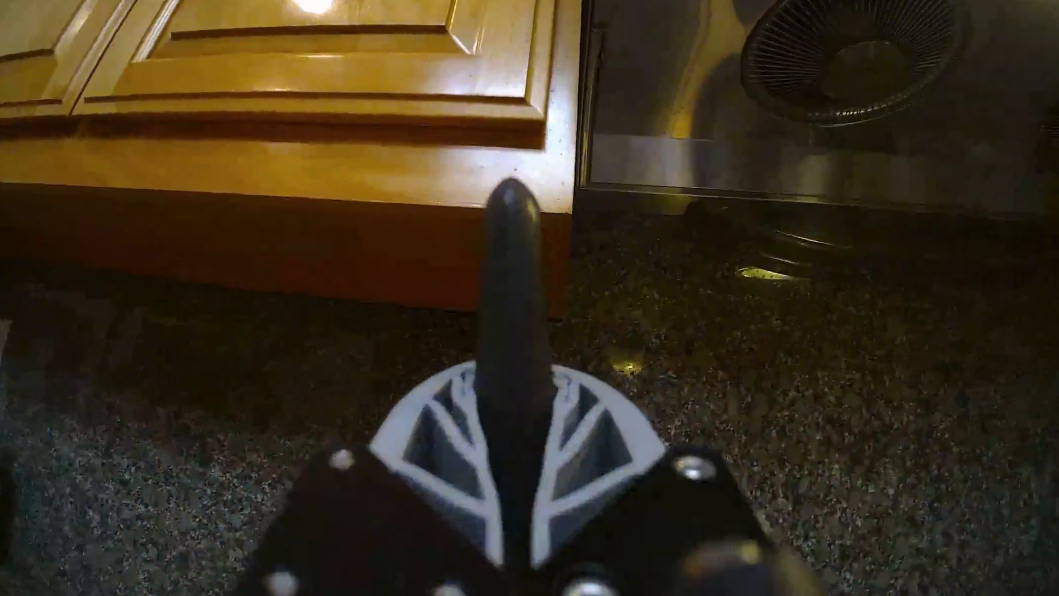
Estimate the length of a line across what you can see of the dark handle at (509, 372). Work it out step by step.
Actual size ≈ 1.6 cm
Edge pixels: (475, 375), (551, 369)
Size in the image = sqrt((551 - 475)^2 + (375 - 369)^2) = 76 px
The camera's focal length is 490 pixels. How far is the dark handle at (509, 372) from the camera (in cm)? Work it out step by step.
Distance from the camera = focal length * actual size / size in the image = 490 * 1.6 / 76 = 10.3 cm
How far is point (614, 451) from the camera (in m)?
0.090
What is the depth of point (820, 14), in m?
0.389
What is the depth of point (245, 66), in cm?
35.9
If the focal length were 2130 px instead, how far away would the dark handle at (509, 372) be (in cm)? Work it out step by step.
Distance from the camera = focal length * actual size / size in the image = 2130 * 1.6 / 76 = 44.8 cm
